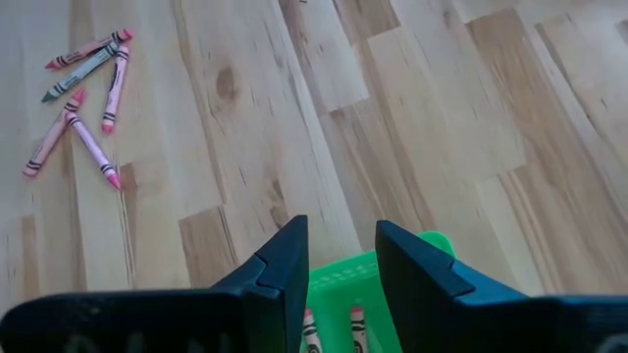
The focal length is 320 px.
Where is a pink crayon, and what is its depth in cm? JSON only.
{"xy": [42, 151], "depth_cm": 28.6}
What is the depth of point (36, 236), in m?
0.274
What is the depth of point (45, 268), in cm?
26.6
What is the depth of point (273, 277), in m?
0.066
